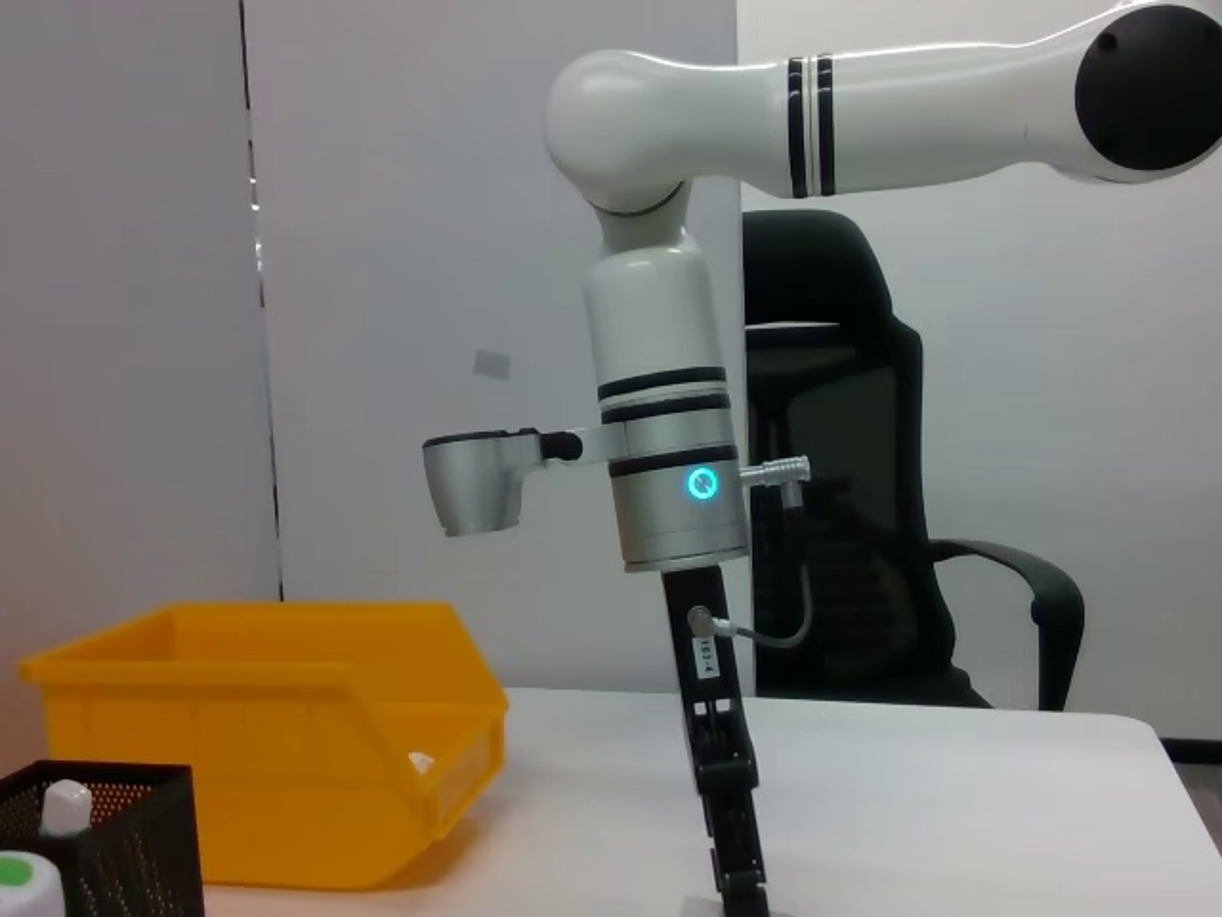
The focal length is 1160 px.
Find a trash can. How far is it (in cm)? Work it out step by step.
Position in the image: (266, 746)
Endpoints: (50, 746), (505, 746)
Span in pixels = 505 - 50 = 455 px
Physical span: about 23.8 cm
Distance from the camera = focal length * physical span / span in pixels = 1160 * 23.8 / 455 = 60.7 cm
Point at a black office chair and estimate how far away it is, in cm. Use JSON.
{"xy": [860, 518], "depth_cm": 192.8}
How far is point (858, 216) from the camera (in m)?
2.594
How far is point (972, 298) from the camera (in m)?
2.556
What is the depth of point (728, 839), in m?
0.487
